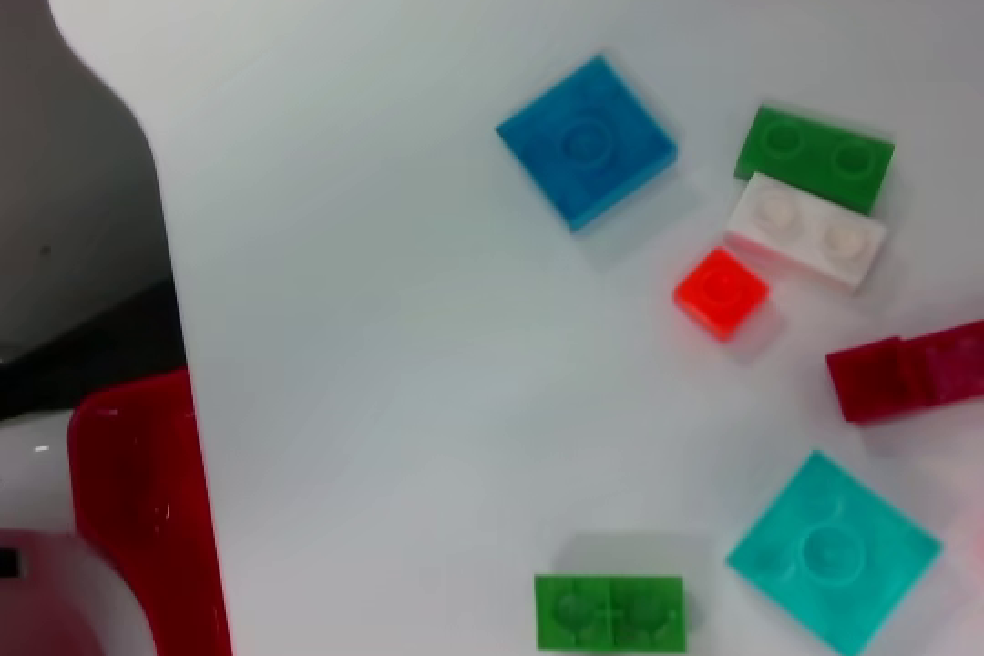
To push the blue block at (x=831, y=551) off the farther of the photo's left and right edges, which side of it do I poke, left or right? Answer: right
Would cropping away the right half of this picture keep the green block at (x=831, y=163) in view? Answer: no
